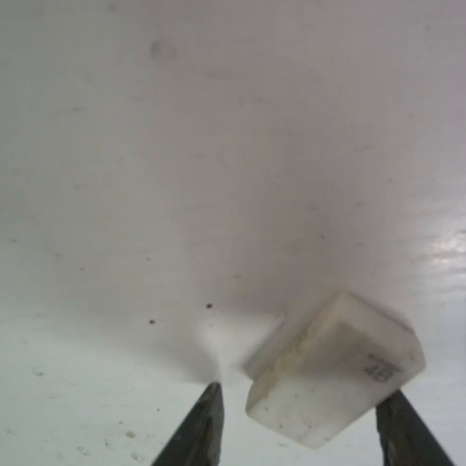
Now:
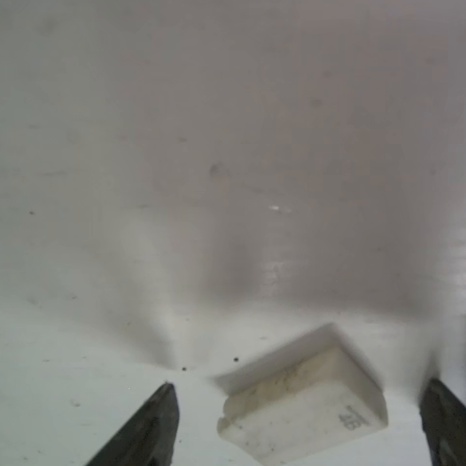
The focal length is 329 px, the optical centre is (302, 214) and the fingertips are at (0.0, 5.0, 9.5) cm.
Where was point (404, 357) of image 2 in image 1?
[406, 288]
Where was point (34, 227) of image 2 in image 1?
out of view
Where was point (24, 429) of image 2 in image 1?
out of view
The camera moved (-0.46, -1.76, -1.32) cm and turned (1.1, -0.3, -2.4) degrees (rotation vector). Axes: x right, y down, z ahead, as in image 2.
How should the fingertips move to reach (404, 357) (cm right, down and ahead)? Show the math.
Match in image 1: (406, 288)
Lens distortion: small, but non-square pixels can throw off triangulation
Depth ≈ 8.9 cm
Right of the camera ≈ 2.8 cm
Down from the camera ≈ 3.6 cm
Offset = (right, down, depth) - fingertips = (2.8, 3.6, 8.9) - (0.0, 5.0, 9.5) = (2.8, -1.4, -0.6) cm
Is that point where the fingertips would close? maybe
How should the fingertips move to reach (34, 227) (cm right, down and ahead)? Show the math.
Match in image 1: out of view, so can't triangulate
Depth ≈ 8.3 cm
Right of the camera = (x - centre x) * depth / focal length = (34 - 302) * 8.3 / 329 = -6.8 cm
Down from the camera = (y - centre y) * depth / focal length = (227 - 214) * 8.3 / 329 = 0.3 cm
Offset = (right, down, depth) - fingertips = (-6.8, 0.3, 8.3) - (0.0, 5.0, 9.5) = (-6.8, -4.7, -1.2) cm
Is that point where the fingertips would close? no
